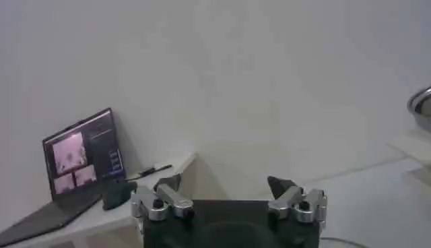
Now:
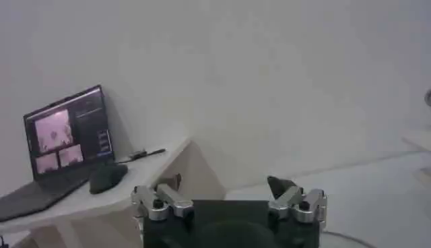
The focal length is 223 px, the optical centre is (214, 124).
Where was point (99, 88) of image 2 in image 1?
[109, 111]
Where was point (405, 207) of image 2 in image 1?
[404, 211]
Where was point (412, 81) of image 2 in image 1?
[404, 86]
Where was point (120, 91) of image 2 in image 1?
[128, 113]
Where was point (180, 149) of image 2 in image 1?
[185, 164]
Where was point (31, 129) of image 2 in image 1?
[50, 152]
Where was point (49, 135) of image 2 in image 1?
[65, 157]
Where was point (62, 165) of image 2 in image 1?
[78, 185]
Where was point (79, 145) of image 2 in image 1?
[92, 166]
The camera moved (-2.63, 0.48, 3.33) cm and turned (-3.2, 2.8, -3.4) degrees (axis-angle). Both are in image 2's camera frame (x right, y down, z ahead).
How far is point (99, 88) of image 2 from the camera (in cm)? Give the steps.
Match in image 1: (109, 111)
Lens distortion: small
Corrected for the turn = (109, 111) rotated by (3.2, -2.8, 3.4) degrees = (96, 91)
Parallax in x = 96 − 99 = -3 px, too small to triangulate
Estimated depth ≈ 73.1 cm
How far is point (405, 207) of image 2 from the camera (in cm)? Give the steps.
Match in image 1: (404, 211)
Lens distortion: small
Corrected for the turn = (404, 211) rotated by (3.2, -2.8, 3.4) degrees = (378, 204)
Parallax in x = 378 − 405 = -27 px
Pixels from centre = 378 − 214 = 164 px
Depth = (focal length × move right − pixels from centre × move ahead) / parallax = (223 × (-2.63) − 164 × 3.33) / (-27) = (-586.49 − 546.12) / (-27) = -1132.61 / (-27) = 41.9 cm
